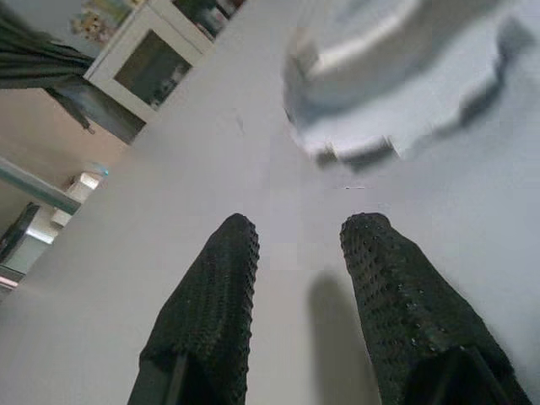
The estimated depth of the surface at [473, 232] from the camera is 4.1 in.
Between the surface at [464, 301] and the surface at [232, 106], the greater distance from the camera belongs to the surface at [232, 106].
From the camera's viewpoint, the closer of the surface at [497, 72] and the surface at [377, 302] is the surface at [377, 302].
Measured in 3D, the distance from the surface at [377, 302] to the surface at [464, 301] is 0.7 in.
